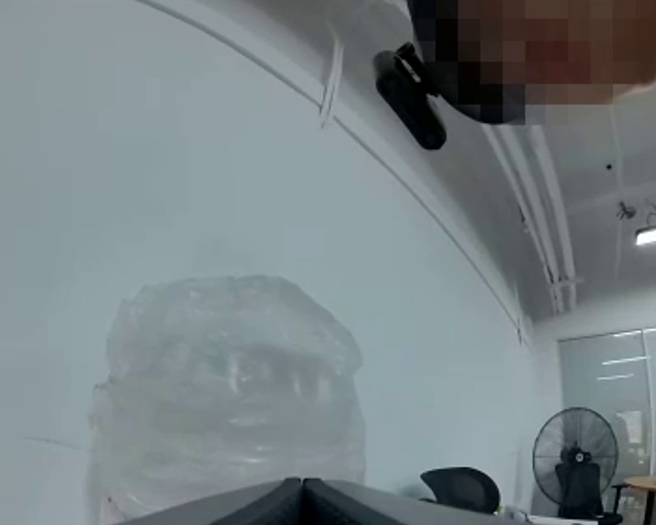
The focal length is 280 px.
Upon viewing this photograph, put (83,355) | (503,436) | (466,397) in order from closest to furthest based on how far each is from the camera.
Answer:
(83,355)
(466,397)
(503,436)

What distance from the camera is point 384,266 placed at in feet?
2.656

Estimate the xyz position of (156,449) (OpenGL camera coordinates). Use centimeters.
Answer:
(-10.2, -10.6, -12.3)

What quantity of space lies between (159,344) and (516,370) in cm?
247.8

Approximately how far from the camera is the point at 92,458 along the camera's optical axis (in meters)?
0.205

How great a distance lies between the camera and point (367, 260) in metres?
0.755

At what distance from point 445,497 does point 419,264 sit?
733 millimetres

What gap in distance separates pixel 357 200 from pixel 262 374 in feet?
2.360

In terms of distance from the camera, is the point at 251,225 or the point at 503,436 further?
the point at 503,436

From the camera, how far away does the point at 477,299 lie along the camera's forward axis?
1451mm

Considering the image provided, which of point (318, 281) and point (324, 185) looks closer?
point (318, 281)

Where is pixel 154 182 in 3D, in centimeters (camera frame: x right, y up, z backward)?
(-26.9, 14.1, -41.2)

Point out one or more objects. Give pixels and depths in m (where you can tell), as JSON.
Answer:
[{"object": "wrapped bottle", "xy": [228, 393], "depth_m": 0.148}, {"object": "standing fan", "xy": [576, 453]}]

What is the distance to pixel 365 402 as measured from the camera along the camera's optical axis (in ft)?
1.874

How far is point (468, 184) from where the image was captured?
2049 millimetres

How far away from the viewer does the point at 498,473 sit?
3.770ft

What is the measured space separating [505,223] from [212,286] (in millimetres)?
3077

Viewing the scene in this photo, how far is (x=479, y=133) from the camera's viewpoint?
189.1 cm
